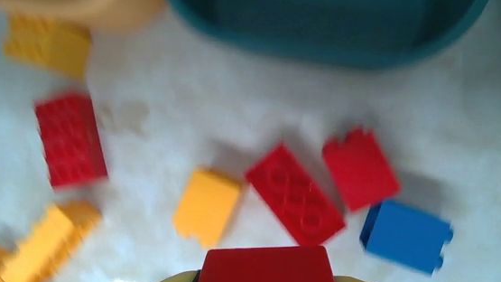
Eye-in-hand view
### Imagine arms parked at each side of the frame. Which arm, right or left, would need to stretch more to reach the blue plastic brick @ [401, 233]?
left

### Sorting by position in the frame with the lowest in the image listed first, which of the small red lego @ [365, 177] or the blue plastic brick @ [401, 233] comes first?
the blue plastic brick

